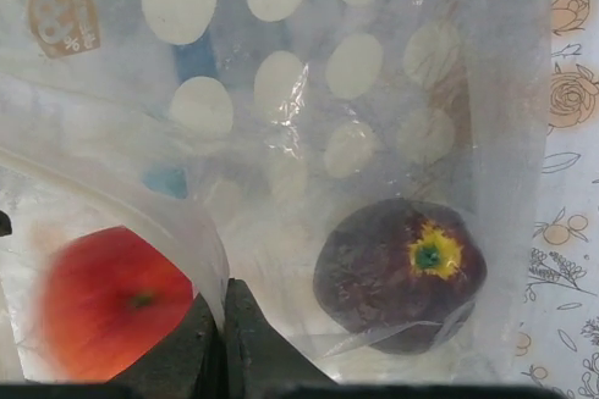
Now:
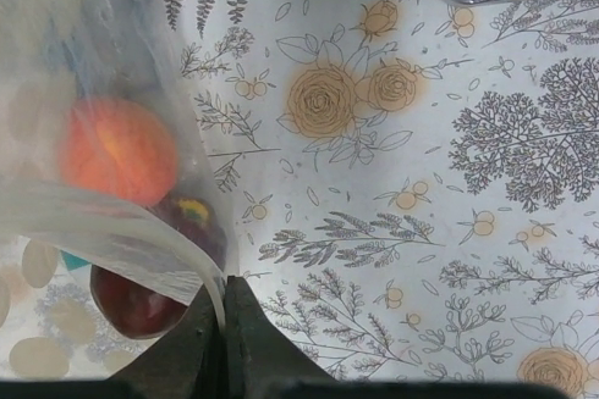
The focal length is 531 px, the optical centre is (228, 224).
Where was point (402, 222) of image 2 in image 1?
[547, 259]
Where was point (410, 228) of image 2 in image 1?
[555, 268]
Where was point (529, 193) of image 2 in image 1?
out of view
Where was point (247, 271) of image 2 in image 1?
hidden
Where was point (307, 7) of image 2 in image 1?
out of view
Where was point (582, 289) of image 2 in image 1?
out of view
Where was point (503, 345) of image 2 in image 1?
out of view
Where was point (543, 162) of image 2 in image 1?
out of view
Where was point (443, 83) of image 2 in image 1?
out of view
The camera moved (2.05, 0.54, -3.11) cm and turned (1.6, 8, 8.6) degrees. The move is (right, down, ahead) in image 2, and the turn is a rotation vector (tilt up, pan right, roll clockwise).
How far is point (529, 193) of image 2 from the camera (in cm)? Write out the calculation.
Match in image 1: out of view, so can't triangulate
Depth by eye ≈ 30.3 cm
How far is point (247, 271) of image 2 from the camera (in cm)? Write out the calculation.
Match in image 1: hidden, so can't triangulate
Depth by eye ≈ 34.6 cm
